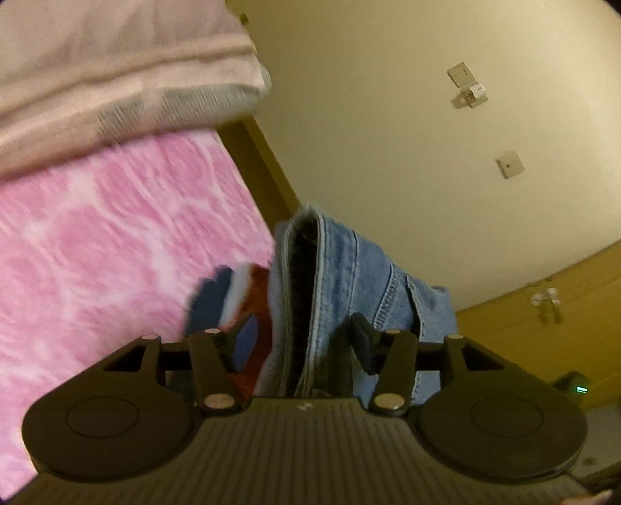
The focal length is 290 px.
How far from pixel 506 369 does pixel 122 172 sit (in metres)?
0.438

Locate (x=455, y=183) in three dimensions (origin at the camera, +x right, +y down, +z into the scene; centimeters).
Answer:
(58.7, -26.2, 101.0)

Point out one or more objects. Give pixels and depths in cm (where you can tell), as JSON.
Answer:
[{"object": "jeans", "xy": [342, 279]}, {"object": "pink bedspread", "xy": [117, 264], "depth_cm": 30.2}, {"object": "folded pale quilt", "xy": [117, 77], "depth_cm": 24.5}]

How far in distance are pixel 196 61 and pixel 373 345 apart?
0.422 metres

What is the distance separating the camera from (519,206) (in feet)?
2.938

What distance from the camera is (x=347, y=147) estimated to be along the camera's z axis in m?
1.184

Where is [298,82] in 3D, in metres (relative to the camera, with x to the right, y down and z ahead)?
(-0.033, -0.769, 1.172)

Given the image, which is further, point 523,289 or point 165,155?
point 523,289

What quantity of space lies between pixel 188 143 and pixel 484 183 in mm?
1028

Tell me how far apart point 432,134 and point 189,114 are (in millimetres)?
939

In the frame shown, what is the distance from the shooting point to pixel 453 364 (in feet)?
0.234

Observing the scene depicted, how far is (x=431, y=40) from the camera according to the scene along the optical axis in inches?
32.71

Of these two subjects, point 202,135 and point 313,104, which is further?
point 313,104

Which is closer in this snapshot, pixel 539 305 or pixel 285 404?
pixel 285 404

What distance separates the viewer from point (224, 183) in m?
0.465

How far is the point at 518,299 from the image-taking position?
899mm

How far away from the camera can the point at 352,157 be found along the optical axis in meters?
1.189

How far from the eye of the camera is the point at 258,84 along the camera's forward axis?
45.6cm
